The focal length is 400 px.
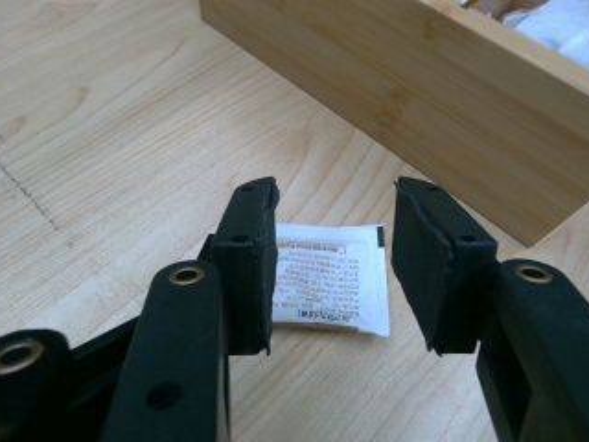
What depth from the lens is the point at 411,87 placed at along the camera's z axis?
173 mm

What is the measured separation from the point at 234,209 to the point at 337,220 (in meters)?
0.095

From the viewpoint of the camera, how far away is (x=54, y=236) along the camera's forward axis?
0.166 meters

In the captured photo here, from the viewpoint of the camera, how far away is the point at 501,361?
2.80 inches

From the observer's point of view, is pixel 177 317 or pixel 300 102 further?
pixel 300 102

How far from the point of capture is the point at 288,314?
5.85 inches

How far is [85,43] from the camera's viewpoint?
230mm

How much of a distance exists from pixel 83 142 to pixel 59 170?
18mm

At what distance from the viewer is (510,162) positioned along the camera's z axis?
161 millimetres

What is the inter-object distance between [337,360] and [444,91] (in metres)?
0.116

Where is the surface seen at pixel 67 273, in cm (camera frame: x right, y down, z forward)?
(-8.8, 2.0, 15.8)

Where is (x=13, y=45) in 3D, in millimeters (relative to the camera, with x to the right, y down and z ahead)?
(-154, -97, 225)

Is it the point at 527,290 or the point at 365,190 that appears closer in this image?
the point at 527,290

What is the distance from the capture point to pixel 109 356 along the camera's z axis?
0.069 m

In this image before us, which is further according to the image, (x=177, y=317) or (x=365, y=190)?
(x=365, y=190)

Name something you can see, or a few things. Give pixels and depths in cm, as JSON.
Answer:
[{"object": "table", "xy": [85, 118], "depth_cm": 20.0}, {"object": "white tea sachet", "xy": [330, 284], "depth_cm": 15.7}]

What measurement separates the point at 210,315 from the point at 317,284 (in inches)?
3.71

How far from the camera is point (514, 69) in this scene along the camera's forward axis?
0.138m
